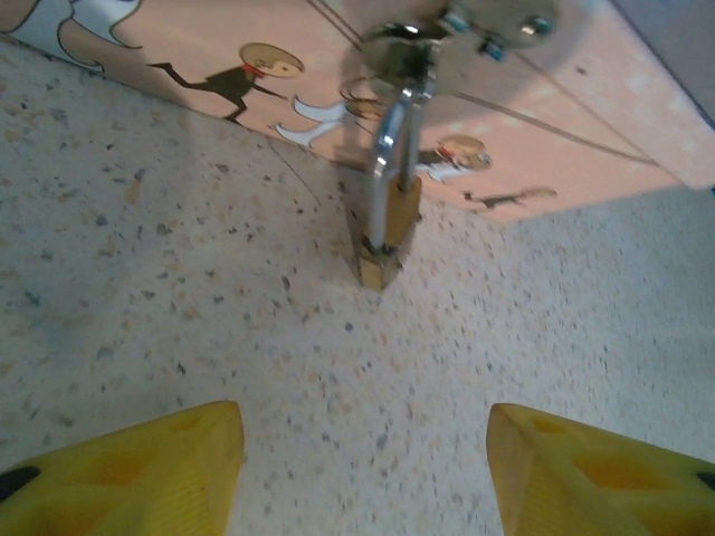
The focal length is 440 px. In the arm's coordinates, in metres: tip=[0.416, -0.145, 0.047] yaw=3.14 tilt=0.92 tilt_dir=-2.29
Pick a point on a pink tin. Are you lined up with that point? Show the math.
Pink tin: at (201, 45)
Going straight down, the gripper lands at: (280, 408)
Error right in the image ≈ -0.038 m
Error up in the image ≈ 0.077 m
Image right, in the arm's axes = (cos(yaw), sin(yaw)) = (cos(3.14), sin(3.14)) = (-1.000, 0.002)
Image up, in the arm's axes = (-sin(yaw), cos(yaw)) = (-0.002, -1.000)
Move = error right * image right + error up * image up = -0.038 * (-1.000, 0.002) + 0.077 * (-0.002, -1.000) = (0.038, -0.077) m
New position = tip + move = (0.416, -0.145) + (0.038, -0.077) = (0.454, -0.222) m
Distance to move = sqrt(0.038^2 + (-0.077)^2) = 0.086 m
Lined up (within 0.02 m)? 0.086 >= 0.02, so no
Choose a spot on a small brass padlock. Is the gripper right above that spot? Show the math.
Small brass padlock: at (385, 240)
Going straight down, the gripper lands at: (280, 408)
Error right in the image ≈ 0.017 m
Error up in the image ≈ 0.046 m
Image right, in the arm's axes = (cos(yaw), sin(yaw)) = (cos(3.14), sin(3.14)) = (-1.000, 0.002)
Image up, in the arm's axes = (-sin(yaw), cos(yaw)) = (-0.002, -1.000)
Move = error right * image right + error up * image up = 0.017 * (-1.000, 0.002) + 0.046 * (-0.002, -1.000) = (-0.017, -0.046) m
New position = tip + move = (0.416, -0.145) + (-0.017, -0.046) = (0.399, -0.191) m
Distance to move = sqrt((-0.017)^2 + (-0.046)^2) = 0.049 m
Lined up (within 0.02 m)? 0.049 >= 0.02, so no
